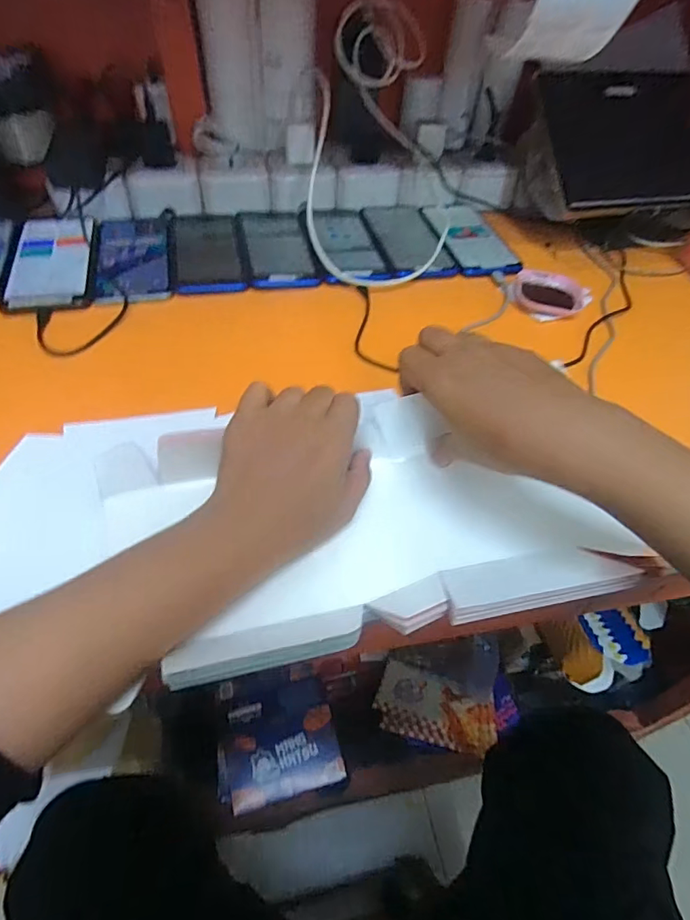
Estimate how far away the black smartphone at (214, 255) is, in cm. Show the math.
Edges: (209, 216), (209, 293)
Actual size across the view ≈ 8.4 cm
Size in the image = 293 - 216 = 77 px
Focal length ≈ 500 px
Distance from the camera = focal length · actual size / size in the image = 500 · 8.4 / 77 = 54.5 cm
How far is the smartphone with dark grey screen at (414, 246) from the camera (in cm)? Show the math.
Edges: (362, 211), (455, 274)
Actual size across the view ≈ 13.1 cm
Size in the image = √((455 - 362)² + (274 - 211)²) = 112 px
Distance from the camera = focal length · actual size / size in the image = 500 · 13.1 / 112 = 58.5 cm
